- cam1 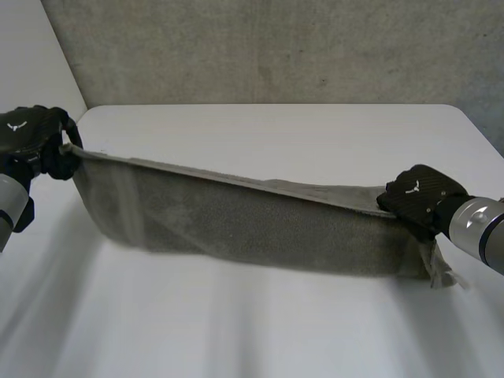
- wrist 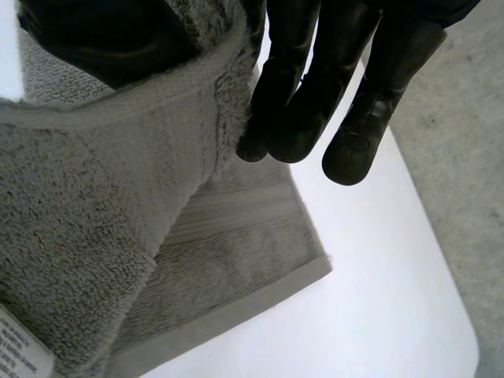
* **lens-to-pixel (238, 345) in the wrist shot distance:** 235 millimeters
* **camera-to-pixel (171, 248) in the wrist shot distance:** 227 millimeters
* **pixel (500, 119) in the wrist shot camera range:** 523 millimeters
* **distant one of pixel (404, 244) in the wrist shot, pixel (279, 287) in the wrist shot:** pixel (404, 244) in the wrist shot
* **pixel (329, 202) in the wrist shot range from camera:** 379 millimeters
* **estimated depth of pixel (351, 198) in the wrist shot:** 422 millimeters
